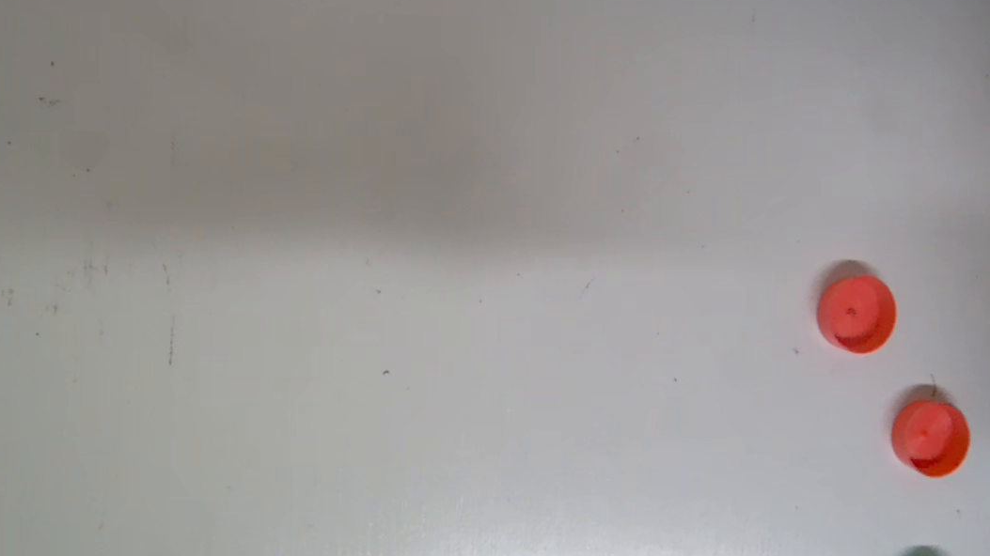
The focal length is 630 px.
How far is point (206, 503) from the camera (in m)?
0.211
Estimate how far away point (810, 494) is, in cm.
23.6
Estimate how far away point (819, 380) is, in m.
0.234
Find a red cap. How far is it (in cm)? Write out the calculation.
Position in the image: (854, 302)
Endpoints: (820, 300), (894, 324)
Span in the image = √((894 - 820)² + (324 - 300)²) = 78 px
Physical span ≈ 2.8 cm
Distance = focal length · physical span / span in the image = 630 · 2.8 / 78 = 22.6 cm
